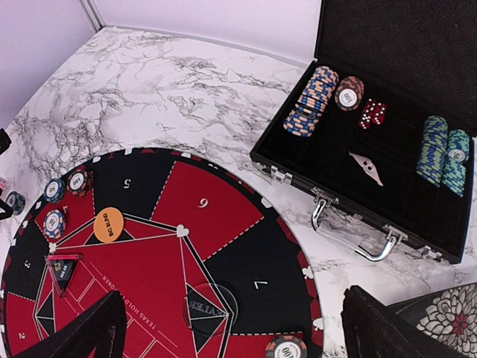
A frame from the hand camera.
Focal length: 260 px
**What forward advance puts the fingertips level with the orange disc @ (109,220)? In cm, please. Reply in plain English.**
Depth-wise, along the approach, the orange disc @ (109,220) lies in front of the fingers by 19.6 centimeters.

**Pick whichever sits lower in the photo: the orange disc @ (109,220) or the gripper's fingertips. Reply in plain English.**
The gripper's fingertips are lower in the photo.

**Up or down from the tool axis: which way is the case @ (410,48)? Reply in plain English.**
To aim directly at the case @ (410,48), the end effector must shift, in its own frame, up.

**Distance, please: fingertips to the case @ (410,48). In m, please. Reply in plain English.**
From the fingertips, the distance to the case @ (410,48) comes to 0.367 meters.

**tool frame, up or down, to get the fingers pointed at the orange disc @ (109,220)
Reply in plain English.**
To aim directly at the orange disc @ (109,220), the end effector must shift, in its own frame, down.

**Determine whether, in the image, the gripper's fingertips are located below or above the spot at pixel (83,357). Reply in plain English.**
In the image, the gripper's fingertips are above the spot at pixel (83,357).

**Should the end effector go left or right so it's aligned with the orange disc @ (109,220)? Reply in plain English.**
With the gripper as reference, the orange disc @ (109,220) sits to the left.

